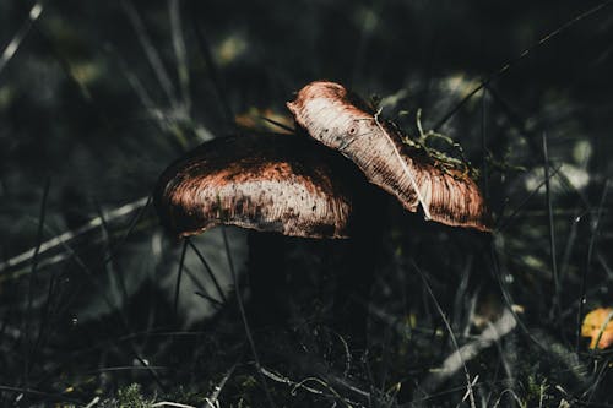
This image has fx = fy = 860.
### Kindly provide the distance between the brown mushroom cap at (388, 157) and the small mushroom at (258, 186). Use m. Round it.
~0.05 metres

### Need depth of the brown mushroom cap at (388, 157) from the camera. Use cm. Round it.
~34 centimetres

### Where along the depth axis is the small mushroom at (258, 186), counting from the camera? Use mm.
~344 millimetres

